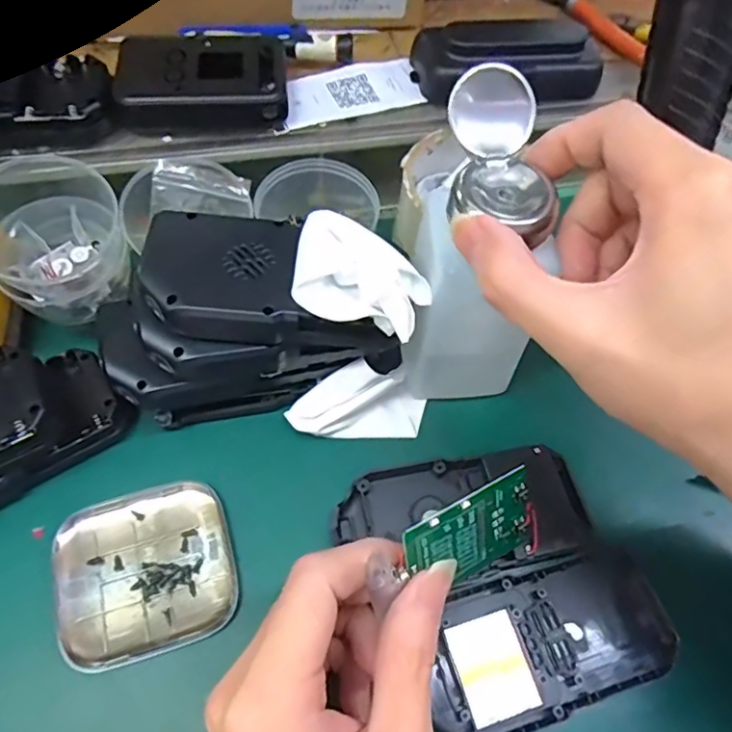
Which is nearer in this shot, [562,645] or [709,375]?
[709,375]

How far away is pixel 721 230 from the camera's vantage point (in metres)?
0.17

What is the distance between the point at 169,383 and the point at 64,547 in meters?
0.08

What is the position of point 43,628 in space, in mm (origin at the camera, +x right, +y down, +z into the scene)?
(-136, 111, 246)

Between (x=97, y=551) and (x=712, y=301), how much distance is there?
0.26 meters

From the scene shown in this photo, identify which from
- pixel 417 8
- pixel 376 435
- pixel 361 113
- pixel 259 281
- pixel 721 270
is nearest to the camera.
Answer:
pixel 721 270

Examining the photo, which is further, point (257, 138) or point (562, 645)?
point (257, 138)

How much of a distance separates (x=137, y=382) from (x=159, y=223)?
0.237ft

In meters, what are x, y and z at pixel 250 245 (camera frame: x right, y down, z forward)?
(-0.050, -0.053, 0.255)

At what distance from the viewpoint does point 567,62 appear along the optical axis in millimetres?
332

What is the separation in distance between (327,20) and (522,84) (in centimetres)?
18.9

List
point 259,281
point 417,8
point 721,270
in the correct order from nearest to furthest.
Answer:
point 721,270, point 259,281, point 417,8

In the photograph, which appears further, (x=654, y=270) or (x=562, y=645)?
(x=562, y=645)

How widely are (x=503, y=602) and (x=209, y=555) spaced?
132 millimetres

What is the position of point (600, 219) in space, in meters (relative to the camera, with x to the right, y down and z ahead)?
(0.089, -0.056, 0.220)

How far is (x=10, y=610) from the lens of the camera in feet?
0.80

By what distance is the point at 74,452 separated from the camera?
0.27 m

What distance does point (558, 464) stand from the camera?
28.2 cm

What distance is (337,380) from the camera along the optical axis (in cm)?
28.7

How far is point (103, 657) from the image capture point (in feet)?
0.78

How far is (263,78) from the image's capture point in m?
0.31

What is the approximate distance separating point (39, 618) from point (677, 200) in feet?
0.95

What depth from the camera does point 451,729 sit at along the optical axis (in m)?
0.23
